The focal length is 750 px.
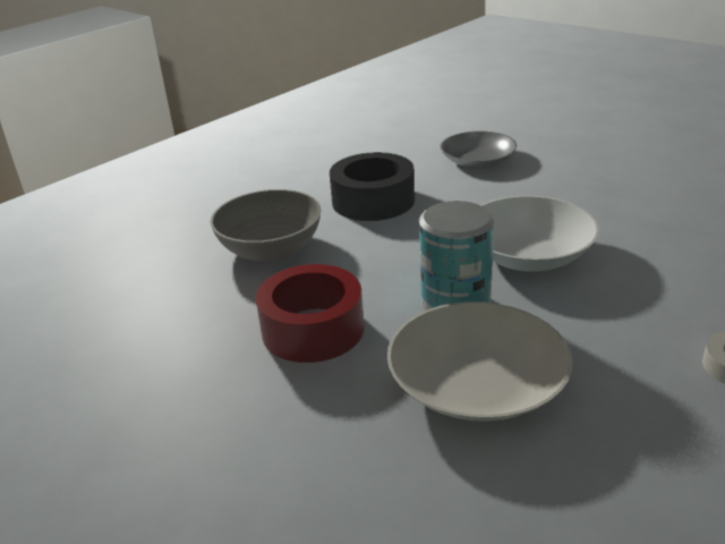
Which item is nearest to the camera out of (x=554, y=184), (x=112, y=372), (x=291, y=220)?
(x=112, y=372)

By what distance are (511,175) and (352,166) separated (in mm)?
229

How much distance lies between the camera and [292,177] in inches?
43.81

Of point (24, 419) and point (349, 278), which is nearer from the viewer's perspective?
point (24, 419)

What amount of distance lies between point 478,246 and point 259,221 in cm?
34.5

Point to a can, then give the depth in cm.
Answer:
(455, 254), 73.2 cm

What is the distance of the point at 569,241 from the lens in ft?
2.914

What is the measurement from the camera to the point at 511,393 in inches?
26.88

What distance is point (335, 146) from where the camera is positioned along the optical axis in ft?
3.938

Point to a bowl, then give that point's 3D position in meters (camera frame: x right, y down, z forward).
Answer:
(479, 360), at (0.113, 0.086, 0.724)

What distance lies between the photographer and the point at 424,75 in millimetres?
1472

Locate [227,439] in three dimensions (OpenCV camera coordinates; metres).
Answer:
(-0.120, 0.149, 0.659)

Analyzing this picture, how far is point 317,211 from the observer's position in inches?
36.34

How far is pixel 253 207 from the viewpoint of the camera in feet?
3.180

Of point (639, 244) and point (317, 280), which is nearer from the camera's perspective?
point (317, 280)

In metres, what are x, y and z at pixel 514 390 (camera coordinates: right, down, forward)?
(0.139, 0.108, 0.686)

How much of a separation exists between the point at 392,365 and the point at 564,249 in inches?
12.29

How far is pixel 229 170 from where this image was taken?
1.149 metres

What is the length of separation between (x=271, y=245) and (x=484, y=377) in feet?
0.982
